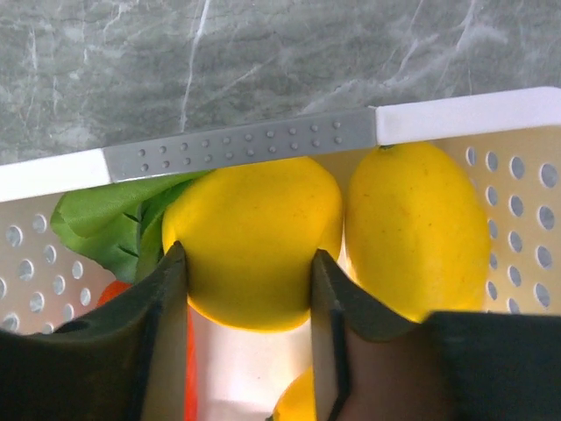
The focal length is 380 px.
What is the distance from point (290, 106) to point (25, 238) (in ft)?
0.424

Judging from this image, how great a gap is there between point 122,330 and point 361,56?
0.532 feet

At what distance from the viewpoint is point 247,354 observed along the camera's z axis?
0.731ft

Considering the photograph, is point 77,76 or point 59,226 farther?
point 77,76

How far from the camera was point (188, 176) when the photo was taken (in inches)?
5.52

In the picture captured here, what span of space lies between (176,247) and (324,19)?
0.409 ft

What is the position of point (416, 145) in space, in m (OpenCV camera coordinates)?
(0.053, -0.025, 0.148)

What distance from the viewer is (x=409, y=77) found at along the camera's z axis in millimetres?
184

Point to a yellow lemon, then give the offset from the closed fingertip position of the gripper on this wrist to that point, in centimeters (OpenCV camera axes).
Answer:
(250, 219), offset (-0.2, -1.5, -1.7)

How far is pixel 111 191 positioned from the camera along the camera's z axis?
0.436 feet

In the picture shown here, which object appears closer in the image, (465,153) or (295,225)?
(295,225)

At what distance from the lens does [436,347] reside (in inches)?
1.29

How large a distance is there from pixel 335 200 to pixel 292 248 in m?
0.030

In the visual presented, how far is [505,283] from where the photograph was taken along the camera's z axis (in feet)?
0.530

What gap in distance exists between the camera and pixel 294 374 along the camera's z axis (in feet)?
0.741

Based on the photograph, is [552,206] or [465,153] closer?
[552,206]

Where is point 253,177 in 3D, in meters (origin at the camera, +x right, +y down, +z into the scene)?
(-0.010, -0.012, 0.138)

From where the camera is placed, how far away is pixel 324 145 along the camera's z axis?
11.0 centimetres
